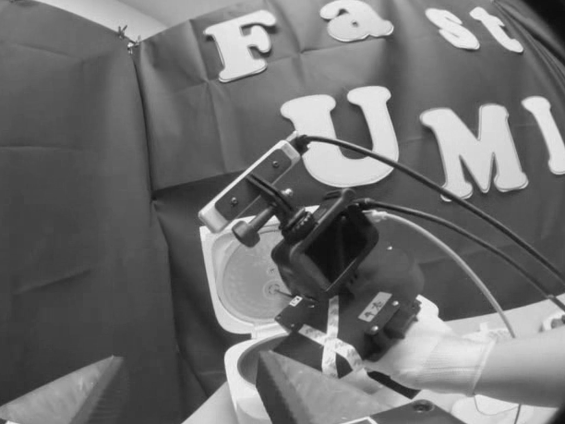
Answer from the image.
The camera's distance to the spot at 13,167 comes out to 0.528 meters.
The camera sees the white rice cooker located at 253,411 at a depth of 0.316 meters.
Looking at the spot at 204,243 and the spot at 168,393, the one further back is the spot at 168,393.
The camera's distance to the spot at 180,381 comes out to 0.921 meters.
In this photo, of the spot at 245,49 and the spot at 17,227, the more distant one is the spot at 245,49.
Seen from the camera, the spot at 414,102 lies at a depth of 0.845 meters.
